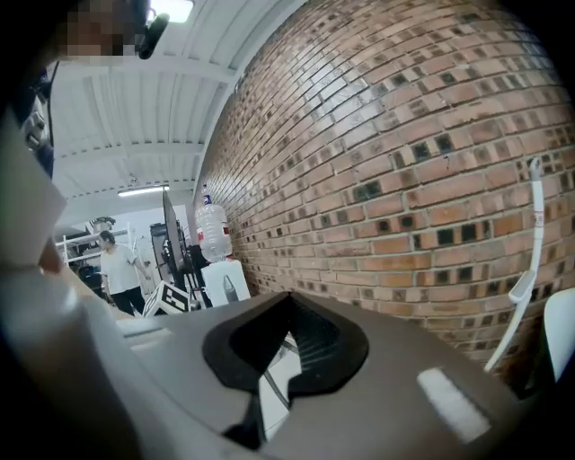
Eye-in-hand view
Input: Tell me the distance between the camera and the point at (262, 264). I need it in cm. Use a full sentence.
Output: Looking through the camera, the point at (262, 264) is about 96.5 centimeters away.
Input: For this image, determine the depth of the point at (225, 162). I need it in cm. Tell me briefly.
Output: The point at (225, 162) sits 117.8 centimeters from the camera.
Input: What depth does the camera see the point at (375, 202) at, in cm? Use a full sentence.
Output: The point at (375, 202) appears at a camera distance of 37.6 centimeters.
